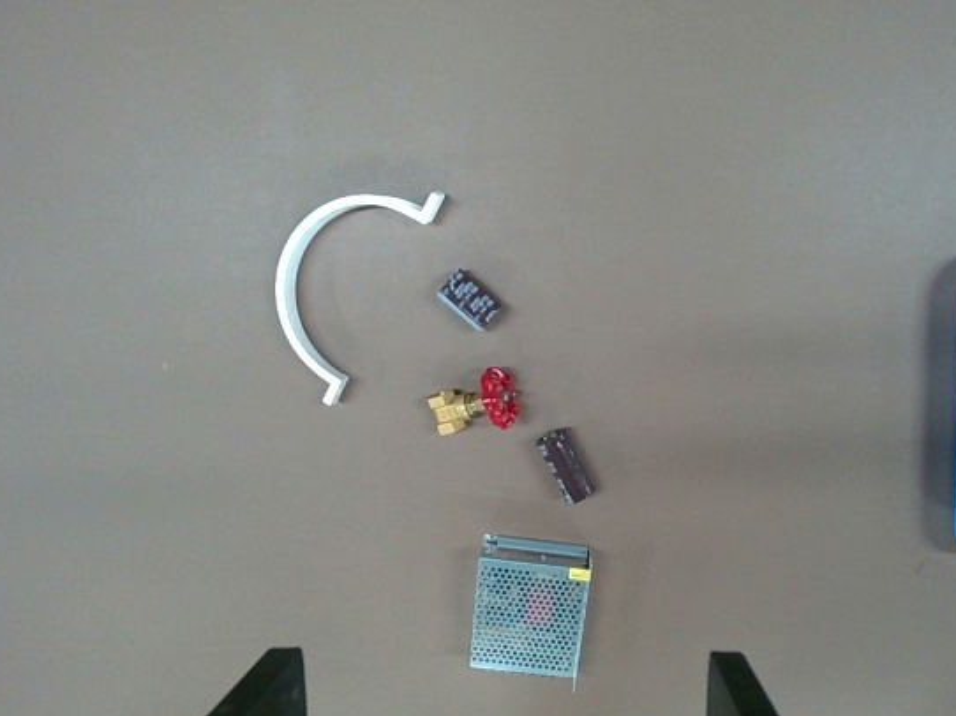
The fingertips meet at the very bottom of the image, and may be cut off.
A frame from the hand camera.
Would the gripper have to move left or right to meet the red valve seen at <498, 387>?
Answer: Left.
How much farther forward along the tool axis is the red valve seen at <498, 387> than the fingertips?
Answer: 16 in.
